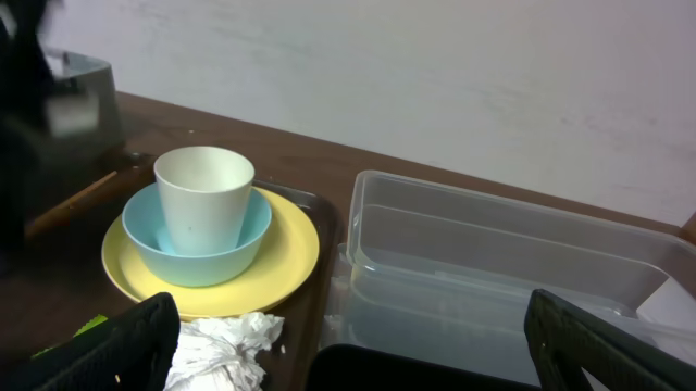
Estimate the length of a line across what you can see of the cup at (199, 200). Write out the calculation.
Real size ≈ 6.5 cm
Endpoints: (161, 200), (248, 200)
Size in pixels = 248 - 161 = 87 px
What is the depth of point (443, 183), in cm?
56.5
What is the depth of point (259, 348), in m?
0.239
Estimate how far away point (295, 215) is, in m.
0.374
